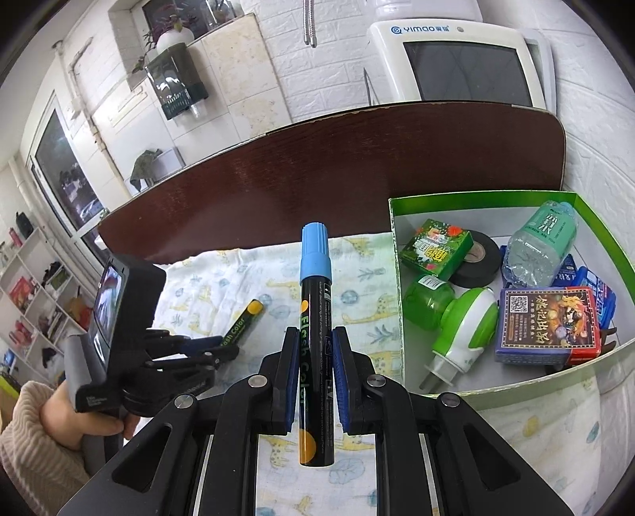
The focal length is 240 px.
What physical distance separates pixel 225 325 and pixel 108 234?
397 millimetres

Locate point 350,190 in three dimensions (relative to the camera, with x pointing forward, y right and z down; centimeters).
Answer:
(26.2, 3.8, -9.0)

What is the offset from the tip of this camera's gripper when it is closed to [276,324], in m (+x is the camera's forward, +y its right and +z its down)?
(0.136, -0.045, 0.024)

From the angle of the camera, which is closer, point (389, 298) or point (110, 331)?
point (110, 331)

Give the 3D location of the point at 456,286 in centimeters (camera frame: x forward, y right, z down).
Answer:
(22.4, 14.6, 1.7)

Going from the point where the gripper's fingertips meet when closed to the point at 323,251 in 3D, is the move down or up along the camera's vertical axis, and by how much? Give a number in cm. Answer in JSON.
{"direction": "up", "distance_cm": 4.8}

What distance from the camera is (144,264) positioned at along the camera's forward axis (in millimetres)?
132

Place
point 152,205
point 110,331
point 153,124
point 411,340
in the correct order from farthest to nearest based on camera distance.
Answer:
point 153,124 > point 152,205 > point 411,340 > point 110,331

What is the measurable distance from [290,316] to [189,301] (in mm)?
187

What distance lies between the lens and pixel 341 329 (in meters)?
0.12

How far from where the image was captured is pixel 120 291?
0.382 ft

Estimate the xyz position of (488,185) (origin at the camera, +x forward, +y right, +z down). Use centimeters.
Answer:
(21.6, 19.7, -9.7)

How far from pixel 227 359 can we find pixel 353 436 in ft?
0.49

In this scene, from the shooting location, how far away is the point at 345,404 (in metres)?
0.07

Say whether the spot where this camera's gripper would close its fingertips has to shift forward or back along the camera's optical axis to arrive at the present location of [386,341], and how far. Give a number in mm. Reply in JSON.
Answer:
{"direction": "forward", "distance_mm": 83}

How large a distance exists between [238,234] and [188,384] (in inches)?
8.97

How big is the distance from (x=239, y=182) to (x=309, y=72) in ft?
1.83

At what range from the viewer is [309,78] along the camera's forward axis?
56.4cm

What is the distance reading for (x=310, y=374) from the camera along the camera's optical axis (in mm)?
104

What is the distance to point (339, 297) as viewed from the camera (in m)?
0.27

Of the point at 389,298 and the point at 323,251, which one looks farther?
the point at 389,298

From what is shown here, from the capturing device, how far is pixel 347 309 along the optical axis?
0.25 metres

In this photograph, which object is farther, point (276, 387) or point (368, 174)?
point (368, 174)

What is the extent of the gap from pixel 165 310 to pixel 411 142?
1.385 feet

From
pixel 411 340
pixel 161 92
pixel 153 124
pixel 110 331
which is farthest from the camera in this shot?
pixel 153 124

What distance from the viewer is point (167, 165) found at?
2.591 ft

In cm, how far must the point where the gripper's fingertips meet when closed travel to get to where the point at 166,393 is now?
11.4
